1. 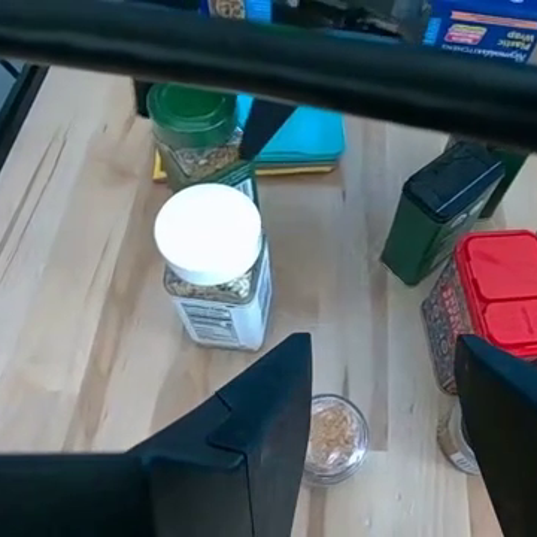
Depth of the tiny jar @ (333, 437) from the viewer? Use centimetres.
21.7
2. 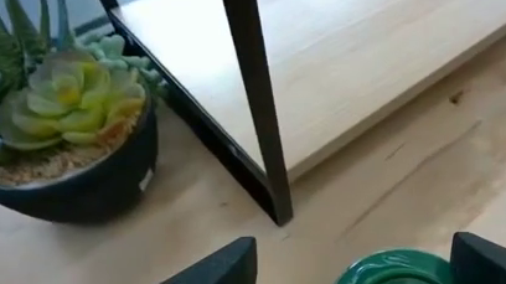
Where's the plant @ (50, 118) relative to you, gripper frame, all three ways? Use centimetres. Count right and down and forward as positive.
[-13.0, -2.1, 8.4]
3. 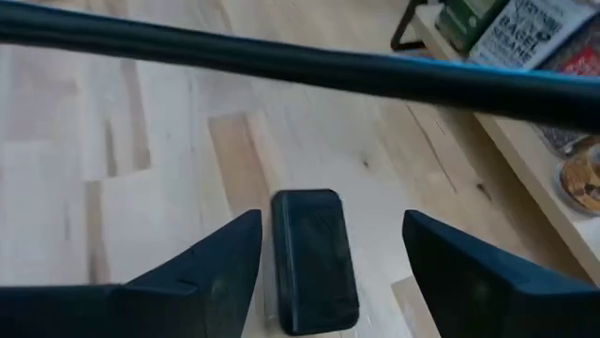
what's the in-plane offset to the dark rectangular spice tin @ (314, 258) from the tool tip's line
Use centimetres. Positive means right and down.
[-0.7, 2.0]
